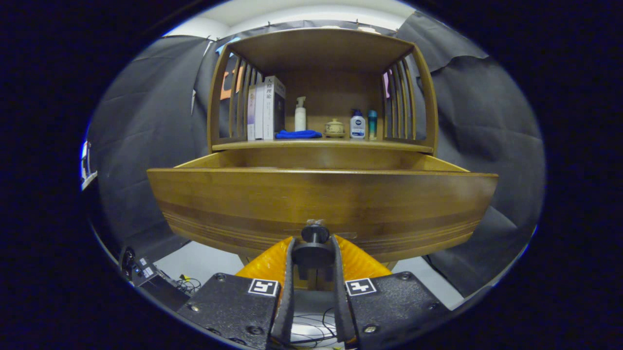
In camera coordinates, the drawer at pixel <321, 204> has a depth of 14.1 cm.
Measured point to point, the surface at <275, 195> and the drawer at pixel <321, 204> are 4.3 cm apart.
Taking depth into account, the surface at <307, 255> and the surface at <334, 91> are 67.1 cm apart.
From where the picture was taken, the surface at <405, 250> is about 15.7 cm away.
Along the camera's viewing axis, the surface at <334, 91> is 56.2 cm out.
